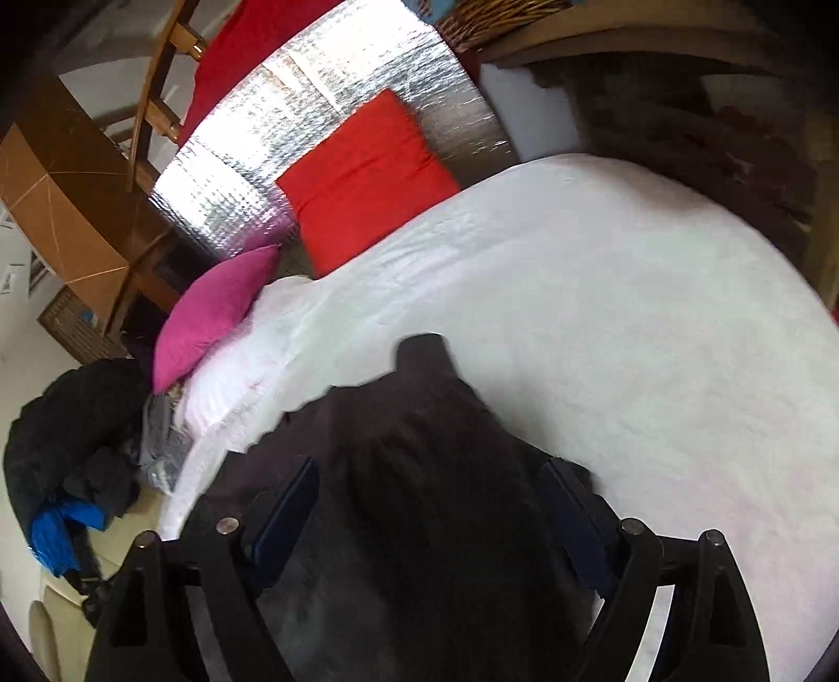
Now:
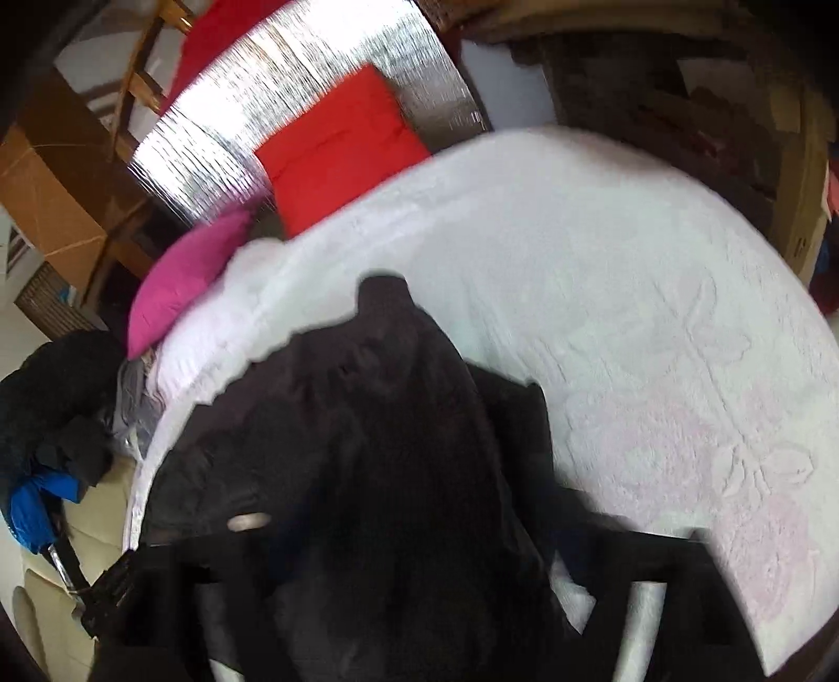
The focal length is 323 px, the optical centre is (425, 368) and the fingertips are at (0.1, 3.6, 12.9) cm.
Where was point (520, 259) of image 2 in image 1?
[563, 317]
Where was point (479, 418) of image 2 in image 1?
[523, 501]
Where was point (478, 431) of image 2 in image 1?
[522, 515]
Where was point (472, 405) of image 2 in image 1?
[519, 489]
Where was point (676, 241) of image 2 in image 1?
[721, 294]
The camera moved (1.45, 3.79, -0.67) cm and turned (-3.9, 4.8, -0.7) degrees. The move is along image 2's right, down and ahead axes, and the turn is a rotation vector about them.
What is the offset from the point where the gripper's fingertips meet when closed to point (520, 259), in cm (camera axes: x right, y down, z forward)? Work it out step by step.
In image 1: (563, 317)
Lens distortion: too large to triangulate
Depth by eye ≈ 26.1 cm
Right of the camera ≈ 8.3 cm
Down from the camera ≈ -9.5 cm
From the fingertips = (right, down, depth) − fingertips = (8.3, -9.5, 26.1) − (0.1, 3.6, 12.9) = (8.2, -13.1, 13.2) cm
Is that point where the fingertips would close? no
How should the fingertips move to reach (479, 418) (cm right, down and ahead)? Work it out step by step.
In image 1: (523, 501)
Lens distortion: too large to triangulate
Depth by eye ≈ 15.9 cm
Right of the camera = (x − centre x) × depth ÷ focal length = (479 − 425) × 15.9 ÷ 323 = 2.7 cm
Down from the camera = (y − centre y) × depth ÷ focal length = (418 − 368) × 15.9 ÷ 323 = 2.5 cm
From the fingertips = (right, down, depth) − fingertips = (2.7, 2.5, 15.9) − (0.1, 3.6, 12.9) = (2.6, -1.1, 3.0) cm
Is that point where the fingertips would close? no
